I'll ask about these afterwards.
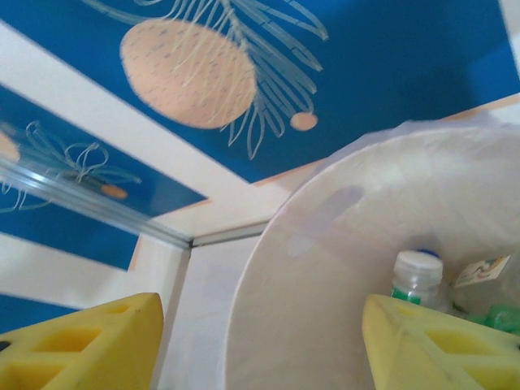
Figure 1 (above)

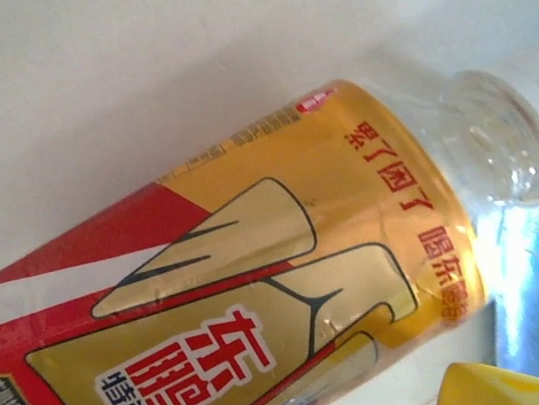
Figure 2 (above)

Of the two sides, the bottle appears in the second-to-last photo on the right.
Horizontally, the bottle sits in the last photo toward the left.
